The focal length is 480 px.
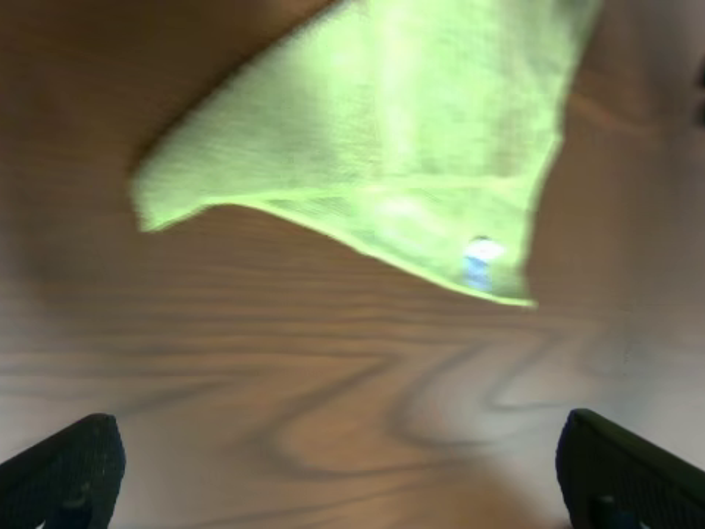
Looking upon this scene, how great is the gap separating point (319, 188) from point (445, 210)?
9.7 centimetres

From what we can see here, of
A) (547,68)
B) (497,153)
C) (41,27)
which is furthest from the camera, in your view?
(547,68)

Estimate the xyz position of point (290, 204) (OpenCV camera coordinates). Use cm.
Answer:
(-3.2, -3.0, 24.3)

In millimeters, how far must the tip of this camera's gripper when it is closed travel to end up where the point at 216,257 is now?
146

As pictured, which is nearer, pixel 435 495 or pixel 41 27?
pixel 41 27

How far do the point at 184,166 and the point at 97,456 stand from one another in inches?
5.89

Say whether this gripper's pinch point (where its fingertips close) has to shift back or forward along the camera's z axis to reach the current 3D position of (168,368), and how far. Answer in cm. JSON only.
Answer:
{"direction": "forward", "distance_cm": 11.9}

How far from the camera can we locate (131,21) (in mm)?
191

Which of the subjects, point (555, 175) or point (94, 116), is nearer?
point (94, 116)

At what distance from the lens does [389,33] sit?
272mm

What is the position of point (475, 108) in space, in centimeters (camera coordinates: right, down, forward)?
(8.1, -10.4, 32.0)

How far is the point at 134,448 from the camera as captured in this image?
208mm

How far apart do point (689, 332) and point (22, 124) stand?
2.336ft

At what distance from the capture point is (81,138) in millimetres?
184

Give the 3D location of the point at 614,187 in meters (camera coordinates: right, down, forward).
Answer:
(0.245, -0.072, 0.455)

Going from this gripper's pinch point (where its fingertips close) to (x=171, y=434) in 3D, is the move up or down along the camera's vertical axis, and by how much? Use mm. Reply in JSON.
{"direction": "down", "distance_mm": 45}

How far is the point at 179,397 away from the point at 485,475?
0.260 m

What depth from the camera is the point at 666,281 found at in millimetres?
550

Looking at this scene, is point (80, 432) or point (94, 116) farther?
point (94, 116)

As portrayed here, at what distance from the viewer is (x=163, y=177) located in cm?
20.5

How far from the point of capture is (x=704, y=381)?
66.2 centimetres

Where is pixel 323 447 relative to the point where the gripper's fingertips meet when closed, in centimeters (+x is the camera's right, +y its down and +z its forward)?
(-1.2, 7.1, 17.8)

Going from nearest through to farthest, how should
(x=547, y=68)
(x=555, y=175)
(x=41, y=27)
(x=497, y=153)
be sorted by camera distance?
(x=41, y=27)
(x=497, y=153)
(x=547, y=68)
(x=555, y=175)

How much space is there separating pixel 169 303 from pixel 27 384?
0.205 ft

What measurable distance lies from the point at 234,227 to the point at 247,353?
64 millimetres

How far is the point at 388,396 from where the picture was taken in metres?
0.301

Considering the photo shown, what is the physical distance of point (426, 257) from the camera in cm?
30.6
